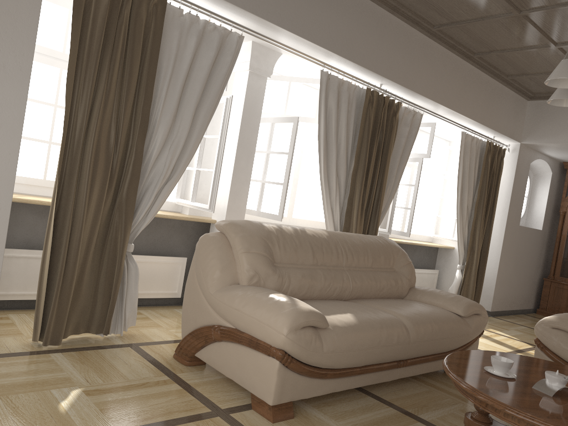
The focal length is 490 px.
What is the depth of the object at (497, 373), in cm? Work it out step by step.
Edges: (484, 368), (516, 376)
Real span ≈ 16.5 cm
Apparent span = √((516 - 484)² + (376 - 368)²) = 33 px
Depth = focal length · real span / apparent span = 490 · 16.5 / 33 = 245.0 cm
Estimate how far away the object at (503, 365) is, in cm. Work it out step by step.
Edges: (490, 357), (513, 365)
Real span ≈ 11.6 cm
Apparent span = √((513 - 490)² + (365 - 357)²) = 24 px
Depth = focal length · real span / apparent span = 490 · 11.6 / 24 = 236.8 cm
